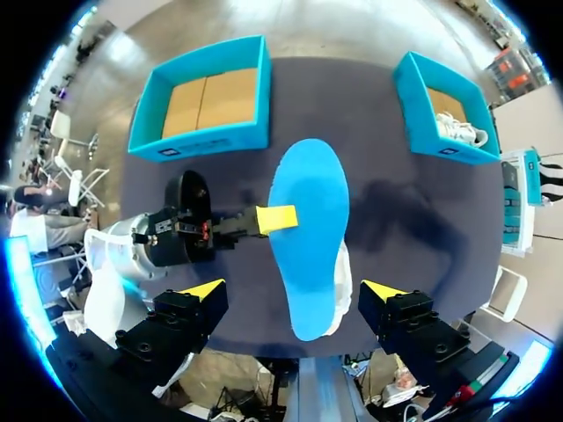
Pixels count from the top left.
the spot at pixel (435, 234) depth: 45.4 cm
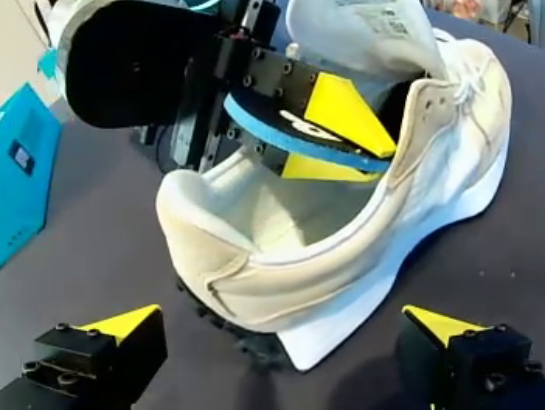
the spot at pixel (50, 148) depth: 51.0 cm
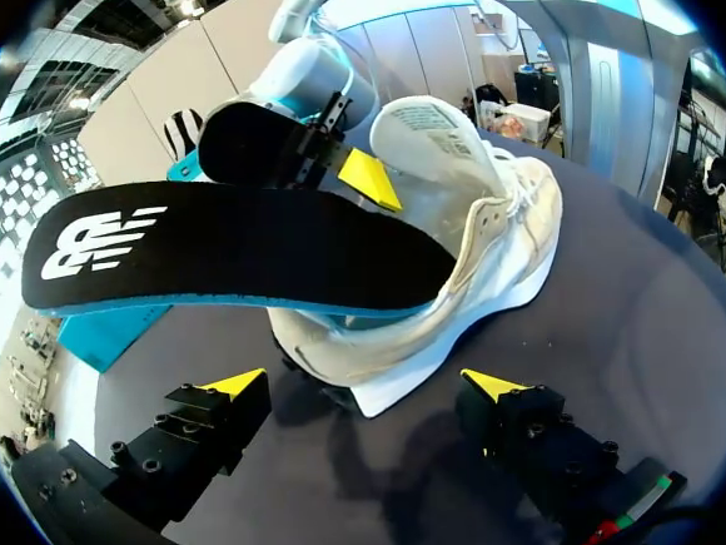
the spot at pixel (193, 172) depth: 133.0 cm
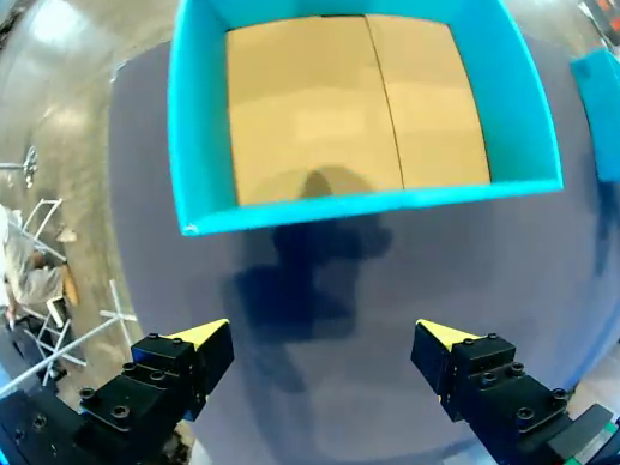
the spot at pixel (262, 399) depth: 35.8 cm
